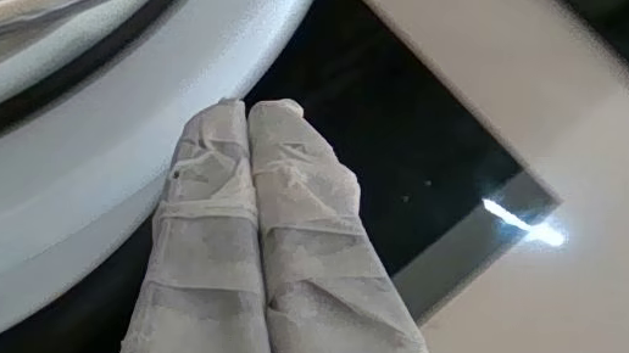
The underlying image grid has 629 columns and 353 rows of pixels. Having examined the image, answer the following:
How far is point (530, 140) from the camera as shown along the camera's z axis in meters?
0.36

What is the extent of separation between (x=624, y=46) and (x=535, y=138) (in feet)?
0.26

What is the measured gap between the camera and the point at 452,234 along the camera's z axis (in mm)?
324

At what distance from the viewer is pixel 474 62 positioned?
0.37 metres

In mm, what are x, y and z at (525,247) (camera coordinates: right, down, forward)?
(82, 29, 335)

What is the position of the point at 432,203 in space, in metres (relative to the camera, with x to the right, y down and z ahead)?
(0.045, 0.011, 0.326)

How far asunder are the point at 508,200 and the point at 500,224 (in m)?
0.01

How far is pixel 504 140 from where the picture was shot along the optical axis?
1.164 ft

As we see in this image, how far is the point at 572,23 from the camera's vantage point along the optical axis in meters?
0.40

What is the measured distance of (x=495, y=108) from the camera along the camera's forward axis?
0.36 metres

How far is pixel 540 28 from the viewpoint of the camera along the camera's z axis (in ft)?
1.28

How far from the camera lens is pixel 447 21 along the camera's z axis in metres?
0.37

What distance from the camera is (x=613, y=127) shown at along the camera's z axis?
379 millimetres

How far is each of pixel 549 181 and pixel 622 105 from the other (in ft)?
0.20

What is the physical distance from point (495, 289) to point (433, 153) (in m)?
0.06

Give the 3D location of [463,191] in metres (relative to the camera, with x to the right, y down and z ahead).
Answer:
(0.058, 0.006, 0.334)
